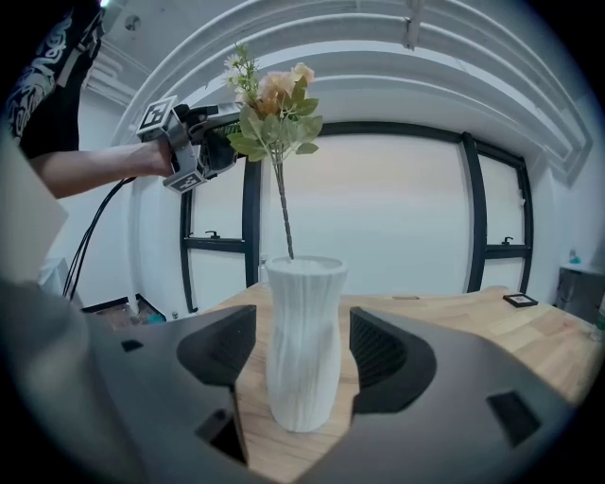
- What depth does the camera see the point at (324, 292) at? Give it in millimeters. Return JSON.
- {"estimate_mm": 103}
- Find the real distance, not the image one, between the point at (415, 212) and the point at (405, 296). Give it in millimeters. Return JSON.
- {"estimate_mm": 599}
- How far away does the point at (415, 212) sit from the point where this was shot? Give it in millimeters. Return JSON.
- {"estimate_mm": 810}
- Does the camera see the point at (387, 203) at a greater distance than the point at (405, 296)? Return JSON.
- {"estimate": true}
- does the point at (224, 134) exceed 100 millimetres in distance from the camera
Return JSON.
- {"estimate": true}
